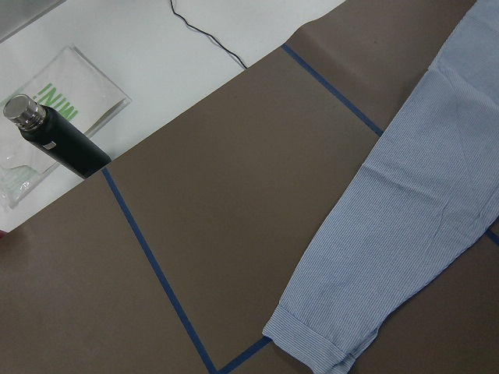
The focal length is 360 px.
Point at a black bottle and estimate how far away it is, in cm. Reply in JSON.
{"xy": [42, 126], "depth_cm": 58.9}
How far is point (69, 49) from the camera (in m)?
0.94
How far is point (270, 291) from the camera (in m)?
0.50
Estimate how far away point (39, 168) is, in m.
0.79
